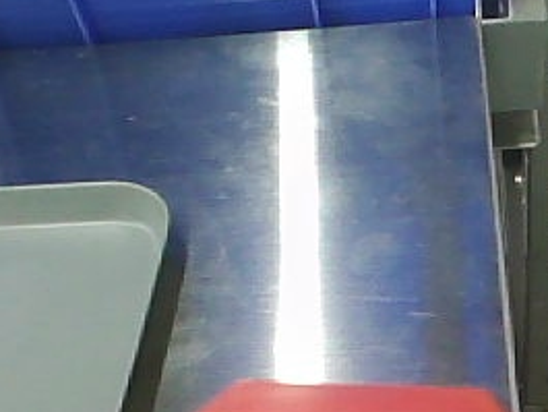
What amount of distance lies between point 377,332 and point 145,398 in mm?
92

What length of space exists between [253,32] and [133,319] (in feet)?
0.770

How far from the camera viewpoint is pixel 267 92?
21.12 inches

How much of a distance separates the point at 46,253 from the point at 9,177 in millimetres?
65

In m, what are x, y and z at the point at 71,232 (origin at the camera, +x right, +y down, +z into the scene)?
(-0.091, 0.012, 0.475)

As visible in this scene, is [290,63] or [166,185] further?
[290,63]

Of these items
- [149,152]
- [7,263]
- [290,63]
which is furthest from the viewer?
[290,63]

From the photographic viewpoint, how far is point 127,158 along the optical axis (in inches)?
20.17

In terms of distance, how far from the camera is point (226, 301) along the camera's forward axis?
1.395ft

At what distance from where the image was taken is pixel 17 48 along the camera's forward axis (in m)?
0.626

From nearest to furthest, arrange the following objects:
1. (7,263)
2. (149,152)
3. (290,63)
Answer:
(7,263) → (149,152) → (290,63)

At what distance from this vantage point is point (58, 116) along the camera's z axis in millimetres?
551

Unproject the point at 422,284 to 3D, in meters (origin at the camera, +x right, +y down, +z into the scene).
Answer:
(0.061, 0.032, 0.416)

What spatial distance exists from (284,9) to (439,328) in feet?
0.839

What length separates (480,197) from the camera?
45.1 cm

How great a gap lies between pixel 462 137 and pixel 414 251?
0.080m

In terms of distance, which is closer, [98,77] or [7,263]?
[7,263]

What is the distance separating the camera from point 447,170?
1.535 feet

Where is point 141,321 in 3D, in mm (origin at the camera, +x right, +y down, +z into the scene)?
(-50, 45, 399)

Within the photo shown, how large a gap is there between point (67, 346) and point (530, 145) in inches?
13.77

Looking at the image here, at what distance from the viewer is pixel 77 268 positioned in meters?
0.456

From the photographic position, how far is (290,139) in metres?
0.503

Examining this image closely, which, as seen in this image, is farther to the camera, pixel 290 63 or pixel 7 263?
pixel 290 63
